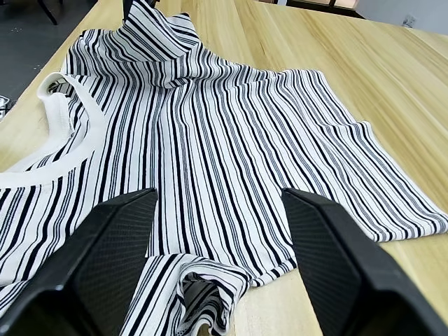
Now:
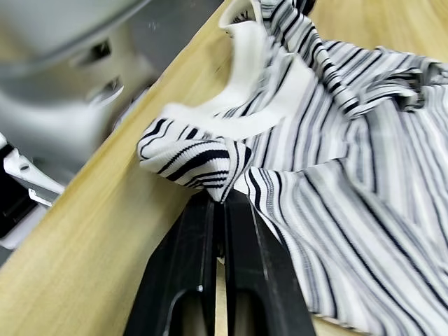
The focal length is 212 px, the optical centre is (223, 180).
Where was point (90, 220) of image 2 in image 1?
out of view
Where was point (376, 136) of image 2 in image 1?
[163, 140]
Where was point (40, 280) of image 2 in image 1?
out of view
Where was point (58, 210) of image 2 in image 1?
out of view
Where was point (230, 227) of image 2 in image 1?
on the gripper
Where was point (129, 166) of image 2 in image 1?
out of view
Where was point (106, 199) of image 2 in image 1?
out of view
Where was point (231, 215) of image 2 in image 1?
on the gripper
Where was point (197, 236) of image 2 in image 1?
on the gripper
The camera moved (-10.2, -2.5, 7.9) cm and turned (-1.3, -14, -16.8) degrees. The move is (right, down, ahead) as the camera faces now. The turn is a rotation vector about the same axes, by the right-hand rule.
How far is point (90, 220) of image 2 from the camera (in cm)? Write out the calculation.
Match in image 1: out of view, so can't triangulate
Depth by eye: about 10.7 cm
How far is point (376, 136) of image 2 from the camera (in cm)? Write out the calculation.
Match in image 1: (163, 140)
Lens distortion: small
With the camera's turn undone = (163, 140) rotated by (1.3, 14, 16.8) degrees = (230, 129)
Shift in x = 230 - 376 = -146 px
Pixels from centre = 230 - 223 = 7 px
Depth = (focal length * move right - pixels from centre * move ahead) / shift = (212 * (-10.2) - 7 * 7.9) / (-146) = (-2162.4 - 55.3) / (-146) = -2217.7 / (-146) = 15.2 cm
